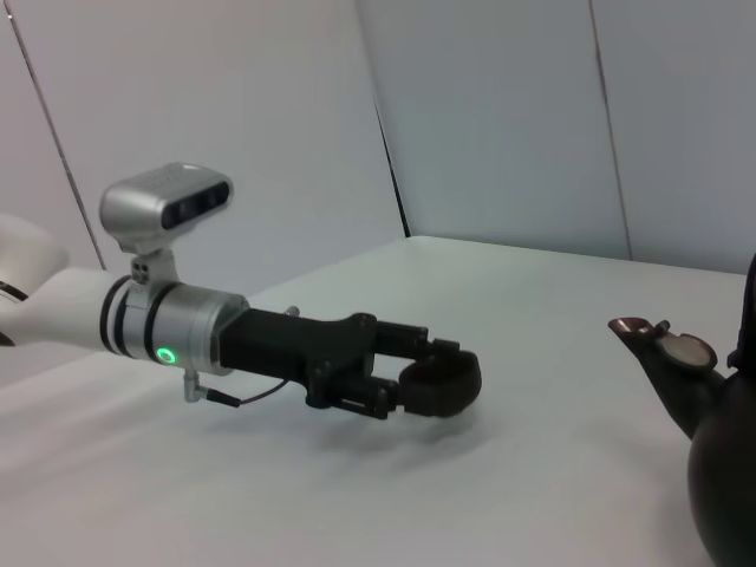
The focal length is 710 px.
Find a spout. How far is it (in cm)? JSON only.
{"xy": [655, 343], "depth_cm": 32.5}
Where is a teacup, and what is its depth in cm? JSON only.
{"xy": [440, 382], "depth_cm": 43.1}
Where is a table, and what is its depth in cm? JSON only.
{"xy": [354, 495], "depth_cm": 41.4}
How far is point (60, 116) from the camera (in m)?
0.778
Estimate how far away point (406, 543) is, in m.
0.361
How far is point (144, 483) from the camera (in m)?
0.491
